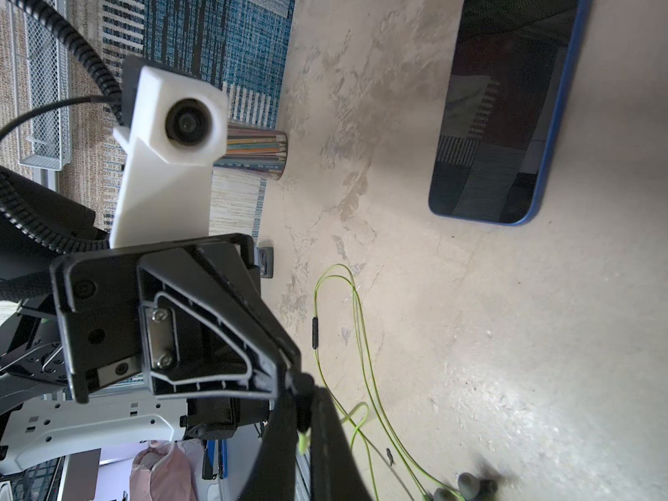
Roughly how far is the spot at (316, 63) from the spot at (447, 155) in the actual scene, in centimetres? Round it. approximately 30 cm
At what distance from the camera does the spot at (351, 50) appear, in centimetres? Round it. approximately 34 cm
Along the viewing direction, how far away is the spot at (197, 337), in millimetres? approximately 131 mm
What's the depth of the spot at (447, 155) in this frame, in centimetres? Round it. approximately 22 cm
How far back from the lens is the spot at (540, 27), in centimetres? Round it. approximately 17 cm
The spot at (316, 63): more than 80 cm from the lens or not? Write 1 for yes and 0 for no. 0
